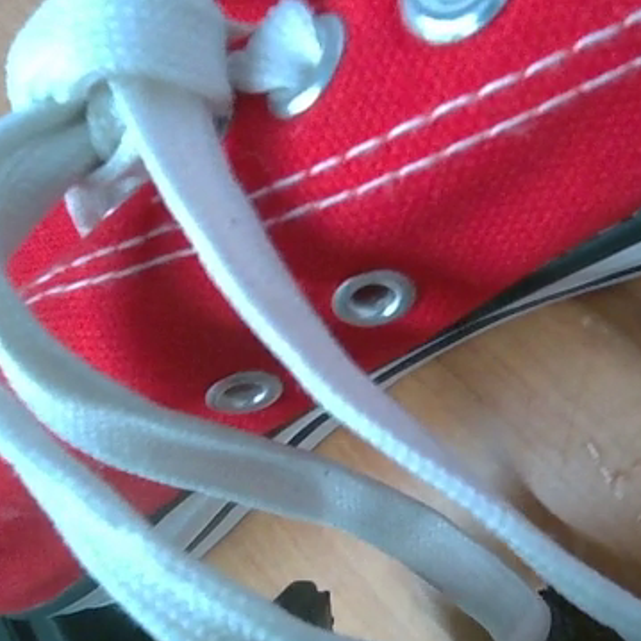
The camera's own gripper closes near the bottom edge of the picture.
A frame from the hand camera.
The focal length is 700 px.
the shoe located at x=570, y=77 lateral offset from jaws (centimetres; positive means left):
-1.1
